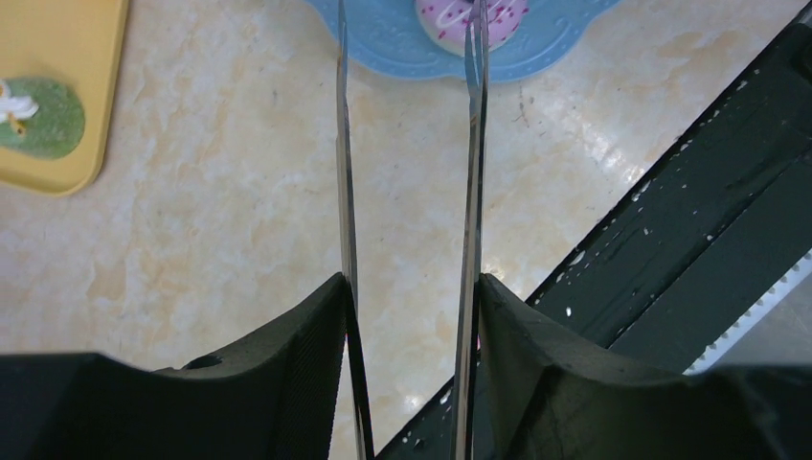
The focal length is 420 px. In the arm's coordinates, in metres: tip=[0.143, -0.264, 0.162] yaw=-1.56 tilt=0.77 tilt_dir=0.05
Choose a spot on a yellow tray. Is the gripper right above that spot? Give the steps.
Yellow tray: at (60, 34)
Where the gripper would land: (421, 236)
Error right in the image ≈ -0.250 m
Error up in the image ≈ 0.141 m
Image right, in the arm's axes = (cos(yaw), sin(yaw)) = (cos(-1.56), sin(-1.56)) = (0.011, -1.000)
Image up, in the arm's axes = (-sin(yaw), cos(yaw)) = (1.000, 0.011)
Move = error right × image right + error up × image up = -0.250 × (0.011, -1.000) + 0.141 × (1.000, 0.011) = (0.138, 0.252) m
Target = tip + move = (0.143, -0.264) + (0.138, 0.252) = (0.281, -0.012) m
Distance to move = √(0.138² + 0.252²) = 0.287 m
Lined up (within 0.02 m)? 0.287 ≥ 0.02, so no
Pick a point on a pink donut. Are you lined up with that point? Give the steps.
Pink donut: at (452, 23)
Where the gripper would land: (421, 236)
Error right in the image ≈ 0.019 m
Error up in the image ≈ 0.131 m
Image right, in the arm's axes = (cos(yaw), sin(yaw)) = (cos(-1.56), sin(-1.56)) = (0.011, -1.000)
Image up, in the arm's axes = (-sin(yaw), cos(yaw)) = (1.000, 0.011)
Move = error right × image right + error up × image up = 0.019 × (0.011, -1.000) + 0.131 × (1.000, 0.011) = (0.131, -0.018) m
Target = tip + move = (0.143, -0.264) + (0.131, -0.018) = (0.274, -0.282) m
Distance to move = √(0.131² + (-0.018)²) = 0.132 m
Lined up (within 0.02 m)? 0.132 ≥ 0.02, so no
